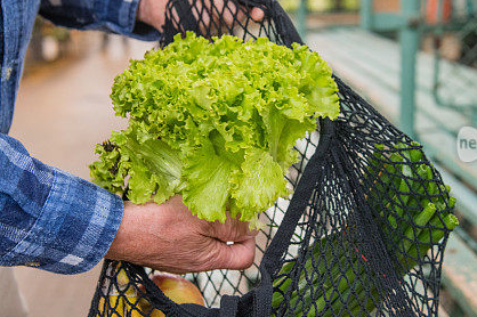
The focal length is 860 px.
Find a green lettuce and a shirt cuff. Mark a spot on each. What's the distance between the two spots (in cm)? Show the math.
Green lettuce: at (213, 123), depth ≈ 80.2 cm
Shirt cuff: at (70, 227), depth ≈ 76.2 cm
Offset in the image plane ≈ 15.7 cm
Depth offset = 80.2 − 76.2 = 4.0 cm
Straight-line distance = √(offset in the image plane² + depth offset²) = √(15.7² + 4.0²) = 16.2 cm
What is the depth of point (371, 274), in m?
0.814
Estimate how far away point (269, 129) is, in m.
0.833
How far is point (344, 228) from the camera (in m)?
0.822
